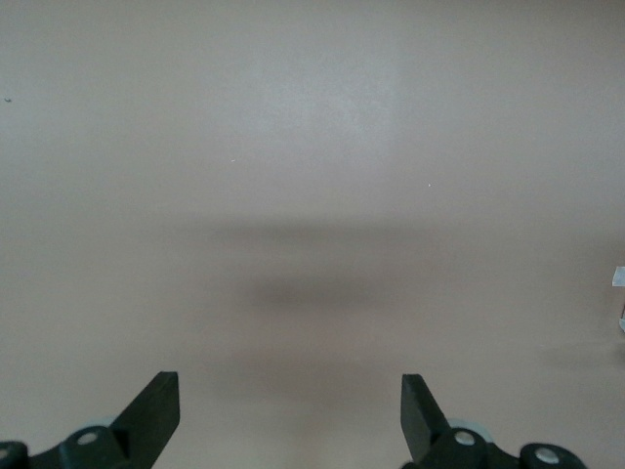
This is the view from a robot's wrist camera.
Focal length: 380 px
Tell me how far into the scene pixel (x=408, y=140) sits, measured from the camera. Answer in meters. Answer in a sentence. The estimated depth of pixel (x=408, y=140) from the camera is 0.519 meters.
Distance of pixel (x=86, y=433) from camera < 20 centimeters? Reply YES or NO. YES
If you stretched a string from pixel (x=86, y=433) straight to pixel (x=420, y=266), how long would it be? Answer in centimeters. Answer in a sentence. Pixel (x=420, y=266) lies at a distance from pixel (x=86, y=433) of about 50.3 centimeters.
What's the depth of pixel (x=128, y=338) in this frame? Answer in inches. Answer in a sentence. Pixel (x=128, y=338) sits 23.1 inches from the camera.
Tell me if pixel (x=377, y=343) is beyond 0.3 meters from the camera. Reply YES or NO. YES
